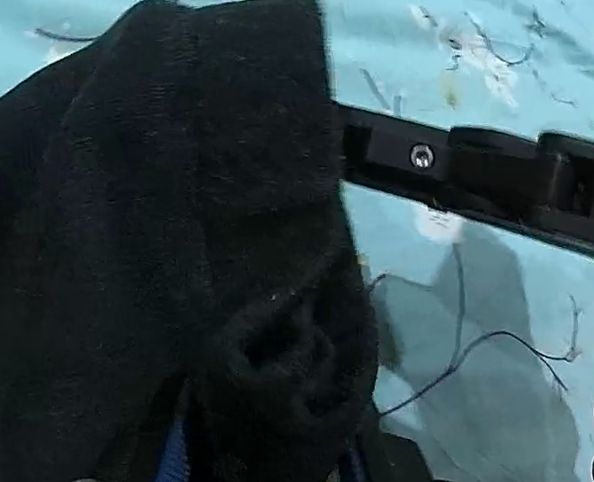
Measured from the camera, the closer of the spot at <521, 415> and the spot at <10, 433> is the spot at <10, 433>.
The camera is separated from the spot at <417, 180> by 119mm.
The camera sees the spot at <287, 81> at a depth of 101mm.
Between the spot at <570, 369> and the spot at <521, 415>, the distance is 47mm.
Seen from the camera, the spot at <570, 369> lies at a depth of 248mm.
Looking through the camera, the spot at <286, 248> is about 100mm away.
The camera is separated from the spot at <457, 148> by 112mm.
